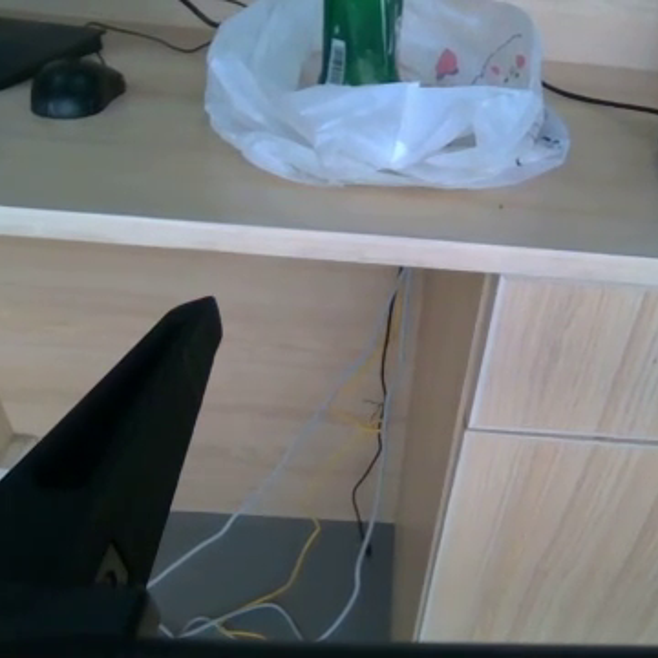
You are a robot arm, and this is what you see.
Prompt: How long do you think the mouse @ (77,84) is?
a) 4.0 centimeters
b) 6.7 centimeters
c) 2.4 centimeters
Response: b) 6.7 centimeters

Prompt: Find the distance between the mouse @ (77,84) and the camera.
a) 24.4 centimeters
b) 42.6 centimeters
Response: b) 42.6 centimeters

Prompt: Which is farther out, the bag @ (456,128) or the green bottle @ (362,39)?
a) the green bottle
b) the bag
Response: a) the green bottle

